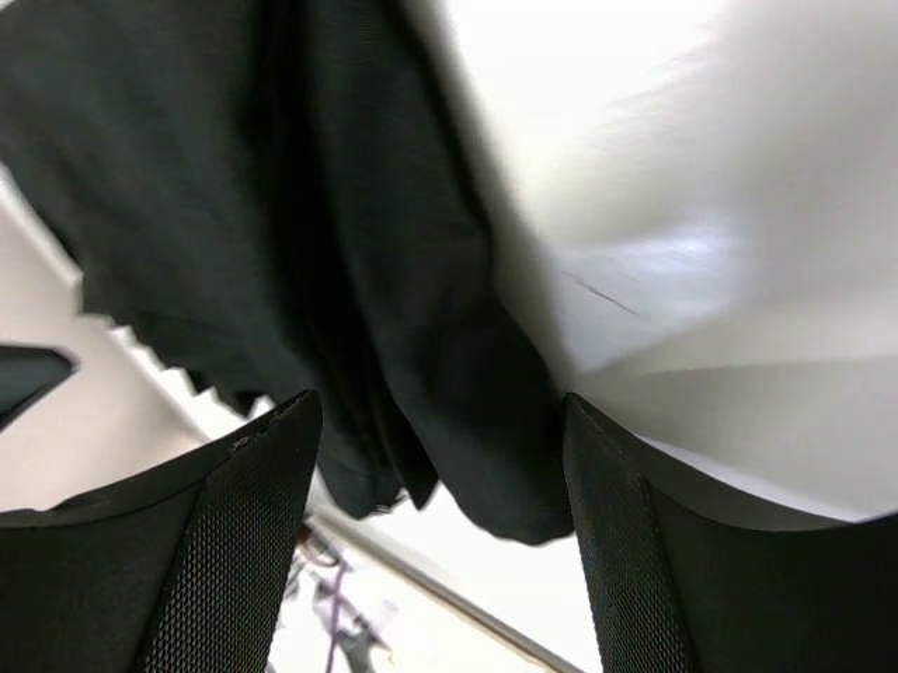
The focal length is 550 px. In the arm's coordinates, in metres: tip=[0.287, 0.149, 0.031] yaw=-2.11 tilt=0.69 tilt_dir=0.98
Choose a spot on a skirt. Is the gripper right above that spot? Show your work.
Skirt: pixel (351, 211)
Spot straight below the gripper: (439, 403)
Offset right in the image ~ -0.026 m
Offset up in the image ~ 0.050 m
Image right, in the arm's axes = (cos(yaw), sin(yaw)) = (cos(-2.11), sin(-2.11)) = (-0.513, -0.858)
Image up, in the arm's axes = (-sin(yaw), cos(yaw)) = (0.858, -0.513)
Move = offset right * image right + offset up * image up = -0.026 * (-0.513, -0.858) + 0.050 * (0.858, -0.513) = (0.056, -0.003) m
Target = tip + move = (0.287, 0.149) + (0.056, -0.003) = (0.343, 0.146) m
Distance to move = sqrt(0.056**2 + (-0.003)**2) = 0.056 m
Lined up (within 0.02 m)? 0.056 >= 0.02, so no
